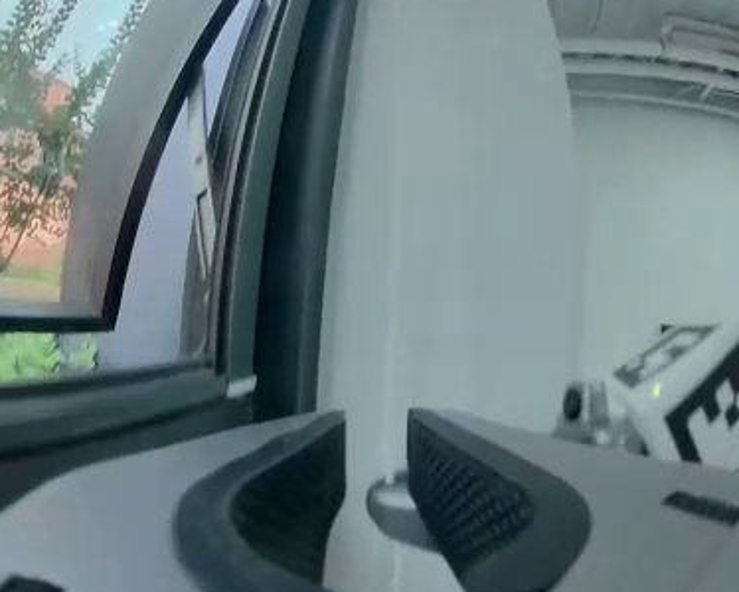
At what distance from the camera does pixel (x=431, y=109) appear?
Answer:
about 25.2 cm
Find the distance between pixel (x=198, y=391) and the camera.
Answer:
about 19.8 cm
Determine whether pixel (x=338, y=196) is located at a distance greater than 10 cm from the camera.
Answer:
yep
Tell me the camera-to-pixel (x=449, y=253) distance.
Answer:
about 24.8 cm
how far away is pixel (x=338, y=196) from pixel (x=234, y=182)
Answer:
about 10.2 cm
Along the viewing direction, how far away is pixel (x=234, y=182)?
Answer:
about 22.6 cm
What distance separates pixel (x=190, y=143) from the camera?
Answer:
about 28.2 cm
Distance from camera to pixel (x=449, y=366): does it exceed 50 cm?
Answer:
nope
